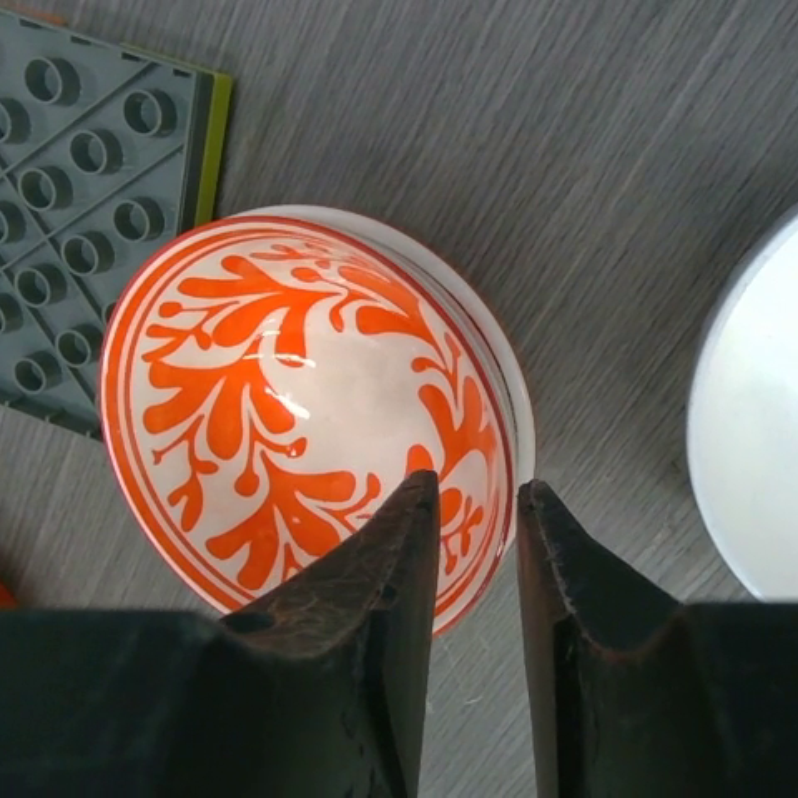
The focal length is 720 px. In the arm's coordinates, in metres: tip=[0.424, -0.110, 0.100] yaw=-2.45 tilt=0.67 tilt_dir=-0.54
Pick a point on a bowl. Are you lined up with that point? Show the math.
Bowl: pixel (310, 364)
Where the gripper would land if it went straight down: (504, 456)
Gap right in the image ≈ -0.063 m
Gap up in the image ≈ 0.015 m
Image right, in the arm's axes = (cos(yaw), sin(yaw)) = (cos(-2.45), sin(-2.45)) = (-0.770, -0.638)
Image up, in the arm's axes = (-sin(yaw), cos(yaw)) = (0.638, -0.770)
Move = gap right * image right + gap up * image up = -0.063 * (-0.770, -0.638) + 0.015 * (0.638, -0.770) = (0.058, 0.029) m
New position = tip + move = (0.424, -0.110) + (0.058, 0.029) = (0.482, -0.081) m
Length of the move = sqrt(0.058^2 + 0.029^2) = 0.065 m
Lined up (within 0.02 m)? 0.065 >= 0.02, so no
